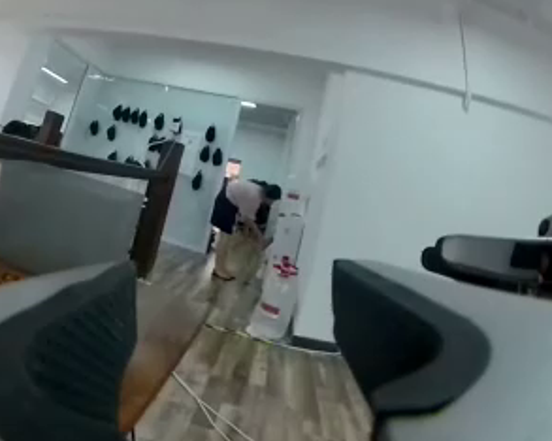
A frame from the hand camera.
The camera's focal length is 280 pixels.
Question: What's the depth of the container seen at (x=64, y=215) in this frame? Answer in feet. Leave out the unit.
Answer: 1.7

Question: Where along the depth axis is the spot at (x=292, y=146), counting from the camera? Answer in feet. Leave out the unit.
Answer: 13.0

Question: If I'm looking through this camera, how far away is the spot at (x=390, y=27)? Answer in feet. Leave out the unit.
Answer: 6.2

